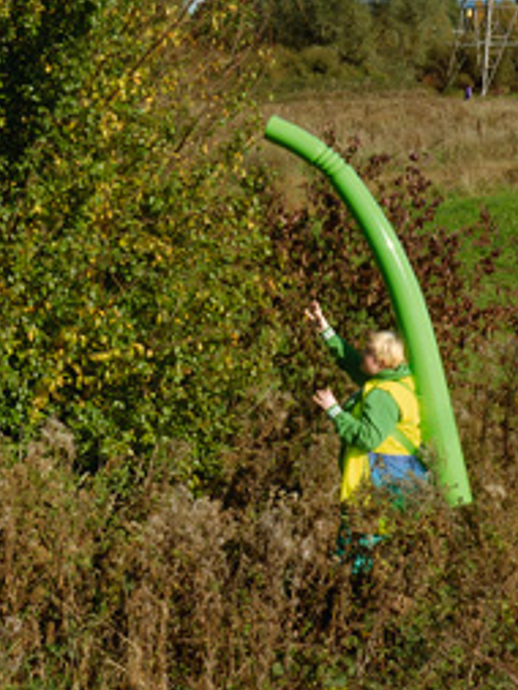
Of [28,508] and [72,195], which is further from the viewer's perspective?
[72,195]

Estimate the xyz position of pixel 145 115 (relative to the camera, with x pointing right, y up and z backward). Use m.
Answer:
(-0.62, 1.27, -7.45)

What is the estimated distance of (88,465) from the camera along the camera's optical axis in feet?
24.8

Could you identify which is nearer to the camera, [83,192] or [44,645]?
[44,645]

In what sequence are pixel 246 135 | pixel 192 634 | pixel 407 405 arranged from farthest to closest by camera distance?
pixel 246 135
pixel 407 405
pixel 192 634

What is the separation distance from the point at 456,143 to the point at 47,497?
72.7ft

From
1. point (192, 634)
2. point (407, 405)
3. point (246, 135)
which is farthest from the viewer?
point (246, 135)

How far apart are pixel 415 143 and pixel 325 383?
53.1ft

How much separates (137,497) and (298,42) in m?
51.9

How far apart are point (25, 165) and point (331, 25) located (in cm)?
5004

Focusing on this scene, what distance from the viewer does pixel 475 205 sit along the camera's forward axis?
22.0 metres

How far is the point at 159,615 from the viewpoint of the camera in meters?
5.32

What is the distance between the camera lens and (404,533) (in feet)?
19.7

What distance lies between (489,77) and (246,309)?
4410 cm

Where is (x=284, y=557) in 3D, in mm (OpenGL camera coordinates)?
(100, -843, -5482)

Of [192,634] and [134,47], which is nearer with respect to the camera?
[192,634]

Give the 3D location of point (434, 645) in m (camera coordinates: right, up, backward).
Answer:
(0.76, -1.30, -6.05)

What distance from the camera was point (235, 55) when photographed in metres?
9.26

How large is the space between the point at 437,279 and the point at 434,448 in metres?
2.14

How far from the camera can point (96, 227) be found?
7127mm

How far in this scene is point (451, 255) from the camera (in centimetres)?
887

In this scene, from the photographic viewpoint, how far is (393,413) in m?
6.64

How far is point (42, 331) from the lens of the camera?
22.0 feet
